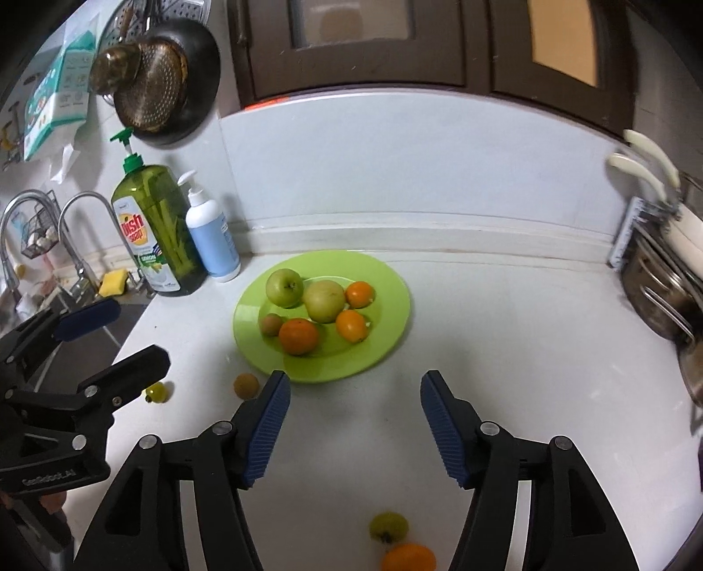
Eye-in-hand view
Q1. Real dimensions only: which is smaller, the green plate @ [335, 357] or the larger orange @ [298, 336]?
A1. larger orange

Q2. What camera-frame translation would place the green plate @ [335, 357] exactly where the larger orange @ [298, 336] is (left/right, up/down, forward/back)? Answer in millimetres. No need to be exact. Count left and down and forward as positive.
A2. [37, -23, -7]

